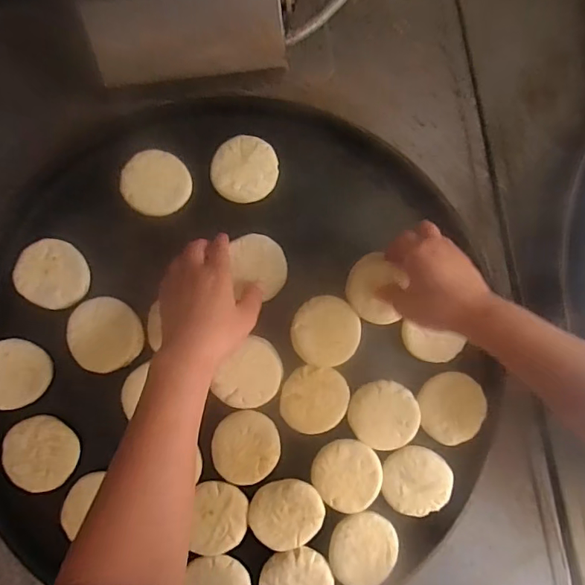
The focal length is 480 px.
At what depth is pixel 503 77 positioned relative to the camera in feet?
1.88

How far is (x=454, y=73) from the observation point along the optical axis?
573 millimetres

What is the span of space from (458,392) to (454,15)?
446 millimetres

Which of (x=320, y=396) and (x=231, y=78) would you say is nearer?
(x=320, y=396)

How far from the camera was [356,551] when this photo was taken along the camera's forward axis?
46.4 cm

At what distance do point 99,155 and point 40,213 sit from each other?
0.09 meters

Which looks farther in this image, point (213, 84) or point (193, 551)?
point (213, 84)

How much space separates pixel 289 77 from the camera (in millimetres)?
563

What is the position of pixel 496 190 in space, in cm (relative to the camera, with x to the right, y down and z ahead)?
(24.3, -12.1, 56.5)

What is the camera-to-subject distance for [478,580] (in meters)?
0.51

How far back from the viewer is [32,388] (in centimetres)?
49.2

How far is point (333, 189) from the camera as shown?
0.53 m

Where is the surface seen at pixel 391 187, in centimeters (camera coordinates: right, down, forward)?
(10.9, -11.4, 52.2)

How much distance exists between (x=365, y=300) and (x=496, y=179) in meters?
0.24

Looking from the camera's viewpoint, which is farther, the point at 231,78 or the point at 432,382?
the point at 231,78

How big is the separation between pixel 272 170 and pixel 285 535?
0.37 meters

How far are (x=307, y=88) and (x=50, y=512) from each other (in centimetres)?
52.8

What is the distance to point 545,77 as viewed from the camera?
56.5 cm

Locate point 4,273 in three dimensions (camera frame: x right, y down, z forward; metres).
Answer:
(-0.293, -0.019, 0.509)

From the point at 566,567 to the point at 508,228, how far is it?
1.245 ft

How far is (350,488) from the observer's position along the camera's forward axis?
474mm
